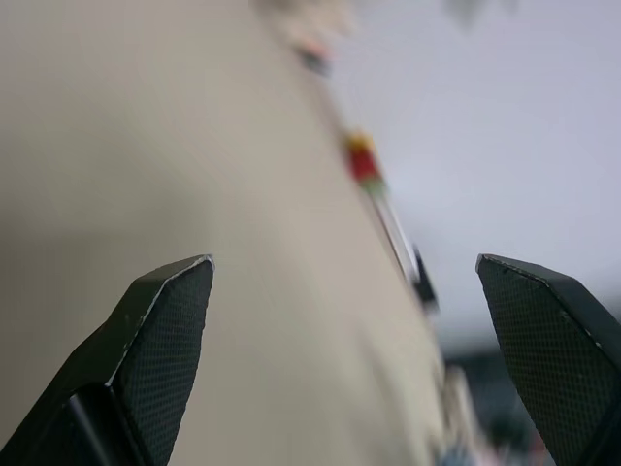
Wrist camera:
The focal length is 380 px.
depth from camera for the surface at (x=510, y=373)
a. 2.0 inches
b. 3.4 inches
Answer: b
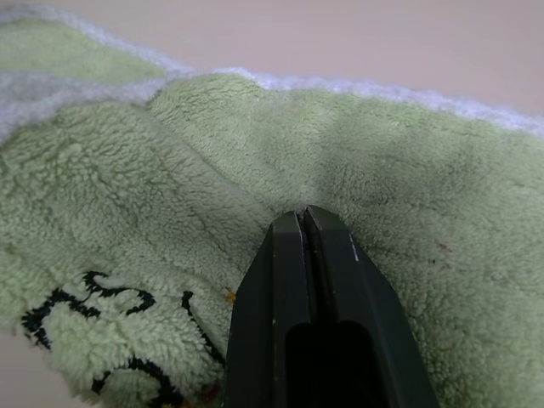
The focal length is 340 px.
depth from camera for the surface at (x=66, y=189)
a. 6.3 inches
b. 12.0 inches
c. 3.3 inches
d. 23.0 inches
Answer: c
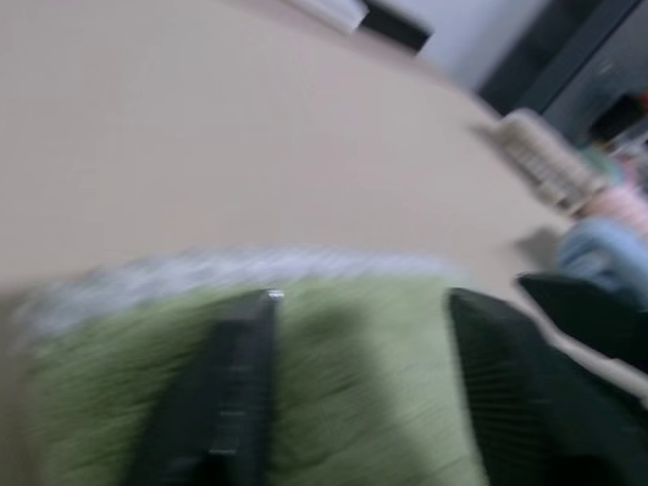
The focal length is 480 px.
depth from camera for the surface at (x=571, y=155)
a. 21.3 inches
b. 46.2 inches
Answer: a
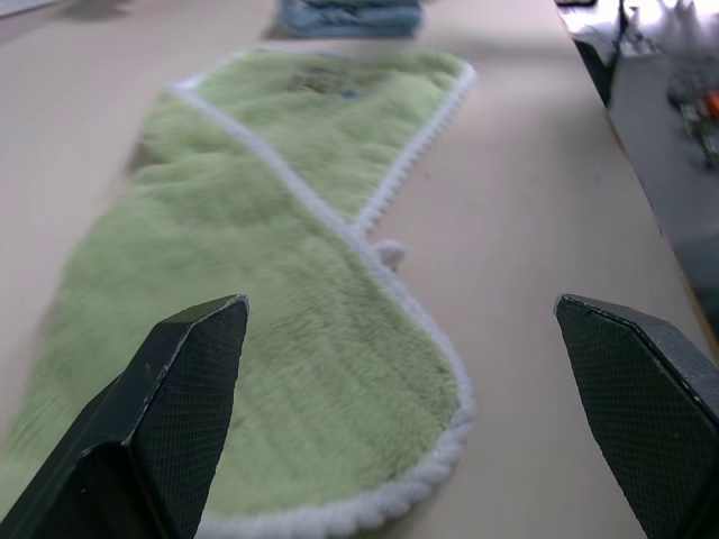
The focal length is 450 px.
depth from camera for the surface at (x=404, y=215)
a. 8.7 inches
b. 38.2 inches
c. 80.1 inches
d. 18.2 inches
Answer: a
